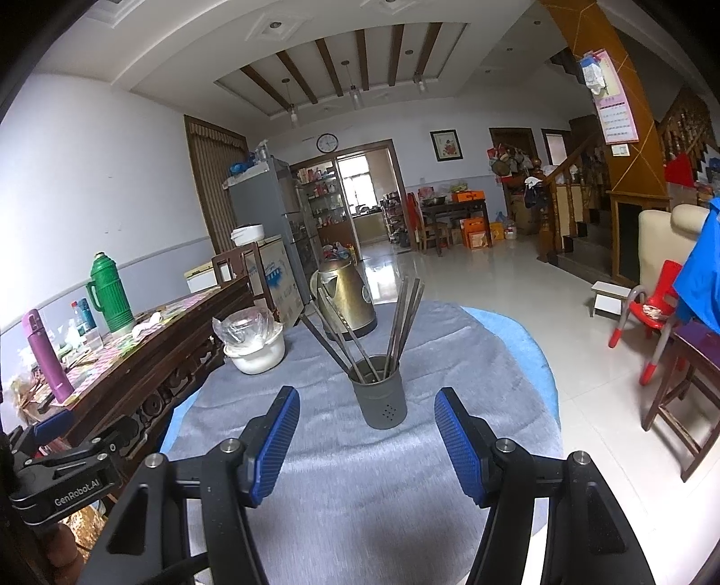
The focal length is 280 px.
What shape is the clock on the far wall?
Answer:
The wall clock is round.
Depth difference? point (437, 84) vs. point (209, 265).
Answer:
4.2ft.
What's the length of the vector from the grey tablecloth at (360, 486) to the holder at (380, 401)?
Answer:
0.4ft.
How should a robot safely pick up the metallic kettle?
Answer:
Grip it firmly by its handle and keep it upright, as it may contain hot water.
From where this photo was taken, how far away is the grey tablecloth at (360, 486)?
Answer:
1.1ft.
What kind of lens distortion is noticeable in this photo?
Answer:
Wide-angle, fisheye-like distortion
